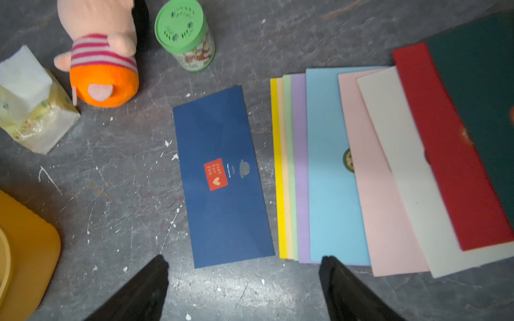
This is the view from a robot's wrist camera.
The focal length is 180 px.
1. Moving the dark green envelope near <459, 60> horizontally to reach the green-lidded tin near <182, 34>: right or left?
left
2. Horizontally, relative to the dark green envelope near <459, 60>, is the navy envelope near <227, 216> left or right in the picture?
left
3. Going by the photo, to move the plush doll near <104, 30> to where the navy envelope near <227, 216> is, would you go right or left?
right
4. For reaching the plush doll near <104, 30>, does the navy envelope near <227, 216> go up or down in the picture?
up
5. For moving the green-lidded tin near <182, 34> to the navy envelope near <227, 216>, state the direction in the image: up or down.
down
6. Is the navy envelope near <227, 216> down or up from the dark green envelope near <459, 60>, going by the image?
down
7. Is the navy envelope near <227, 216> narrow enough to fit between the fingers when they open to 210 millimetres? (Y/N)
Y
